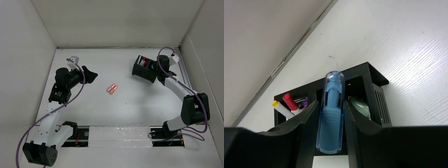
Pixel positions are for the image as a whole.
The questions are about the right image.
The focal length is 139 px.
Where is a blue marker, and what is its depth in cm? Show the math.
Location: (332, 105)
Endpoints: (328, 153), (334, 71)
Size in pixels = sqrt((334 - 328)^2 + (153 - 71)^2) = 82 px
Actual size: about 8.0 cm
Distance from the camera = focal length * actual size / size in pixels = 139 * 8.0 / 82 = 13.6 cm
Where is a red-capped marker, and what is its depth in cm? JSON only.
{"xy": [288, 100], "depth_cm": 22.0}
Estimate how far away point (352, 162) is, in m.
0.078
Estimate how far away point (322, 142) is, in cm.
13.0
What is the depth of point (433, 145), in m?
0.031
